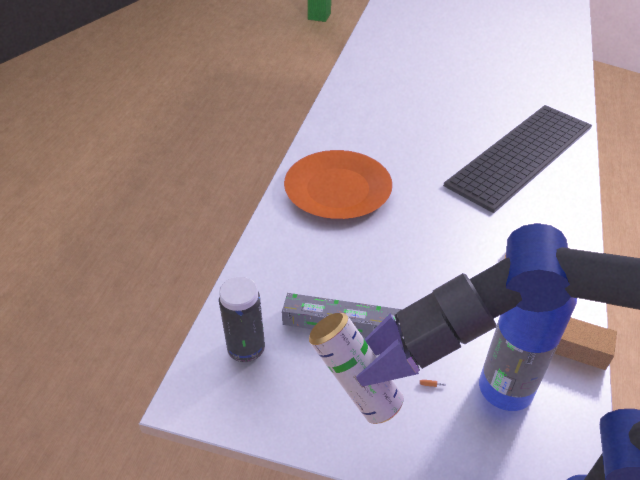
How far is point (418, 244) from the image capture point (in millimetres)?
1225

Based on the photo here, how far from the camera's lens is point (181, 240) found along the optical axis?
8.334 ft

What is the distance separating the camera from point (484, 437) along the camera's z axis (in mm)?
931

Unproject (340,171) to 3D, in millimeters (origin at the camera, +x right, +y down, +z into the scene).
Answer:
(46, -154, 1385)

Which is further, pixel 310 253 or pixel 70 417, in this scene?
pixel 70 417

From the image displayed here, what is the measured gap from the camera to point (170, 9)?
4.104 m

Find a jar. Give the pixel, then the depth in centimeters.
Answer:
(242, 319), 94.1 centimeters

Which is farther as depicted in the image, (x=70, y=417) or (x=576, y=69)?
(x=70, y=417)

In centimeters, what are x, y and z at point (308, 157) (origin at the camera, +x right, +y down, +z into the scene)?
(-2.6, -18.7, 139.9)

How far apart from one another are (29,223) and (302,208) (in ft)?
5.883

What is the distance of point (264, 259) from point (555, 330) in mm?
569

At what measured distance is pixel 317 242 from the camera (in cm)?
122.9

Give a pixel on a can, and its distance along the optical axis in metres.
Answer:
[352, 362], 0.692 metres

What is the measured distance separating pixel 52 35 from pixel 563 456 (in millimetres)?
3829

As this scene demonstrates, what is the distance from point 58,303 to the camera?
2300mm

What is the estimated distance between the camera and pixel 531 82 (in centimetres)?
167.1

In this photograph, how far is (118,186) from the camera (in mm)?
2788

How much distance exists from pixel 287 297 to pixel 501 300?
48.2cm
